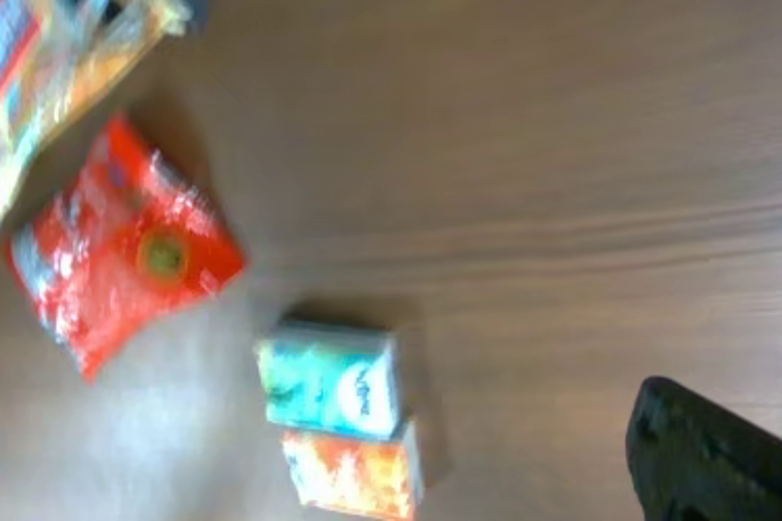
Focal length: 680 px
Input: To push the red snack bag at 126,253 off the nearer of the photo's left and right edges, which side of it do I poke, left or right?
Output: right
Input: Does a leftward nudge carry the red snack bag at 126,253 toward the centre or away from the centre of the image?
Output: away from the centre
